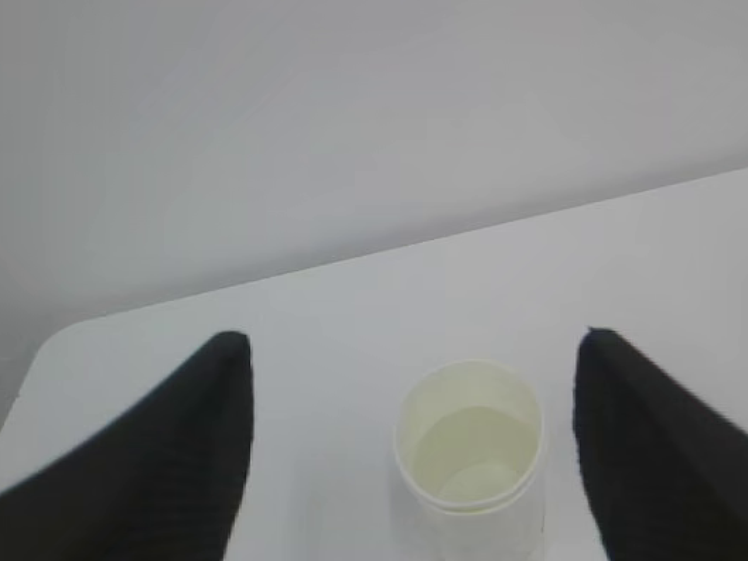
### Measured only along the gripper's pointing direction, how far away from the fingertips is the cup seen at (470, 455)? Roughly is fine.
~0.18 meters

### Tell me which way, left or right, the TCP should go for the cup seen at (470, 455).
right

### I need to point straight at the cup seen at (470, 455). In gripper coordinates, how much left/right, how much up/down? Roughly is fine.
0.03 meters right and 0.17 meters down

